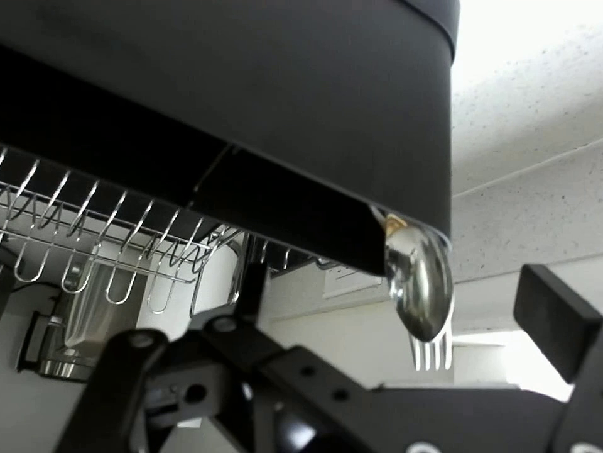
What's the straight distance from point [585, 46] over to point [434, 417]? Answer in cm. about 33.0 centimetres
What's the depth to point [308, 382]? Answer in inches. about 3.4 inches
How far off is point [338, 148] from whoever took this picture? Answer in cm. about 15.3 centimetres
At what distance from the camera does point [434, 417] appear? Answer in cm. about 8.3 centimetres
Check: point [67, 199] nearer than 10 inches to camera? no
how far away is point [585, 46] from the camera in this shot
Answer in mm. about 317 millimetres
